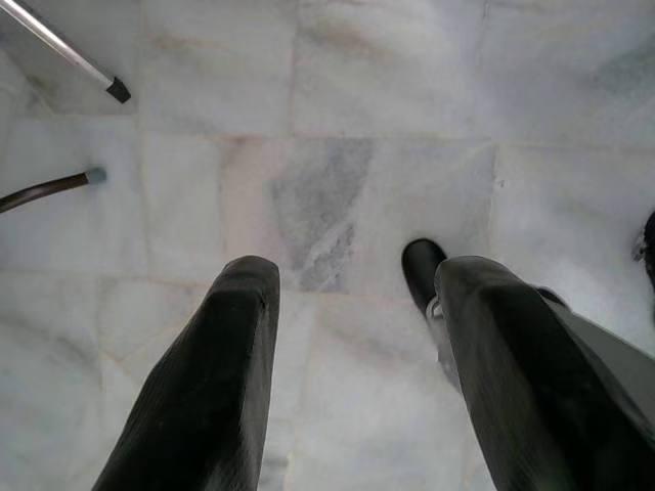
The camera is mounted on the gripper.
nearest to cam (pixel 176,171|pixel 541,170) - pixel 541,170
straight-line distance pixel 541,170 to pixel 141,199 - 63.5 cm
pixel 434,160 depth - 61.4 cm
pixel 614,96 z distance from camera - 56.0 cm
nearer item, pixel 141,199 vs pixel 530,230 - pixel 530,230
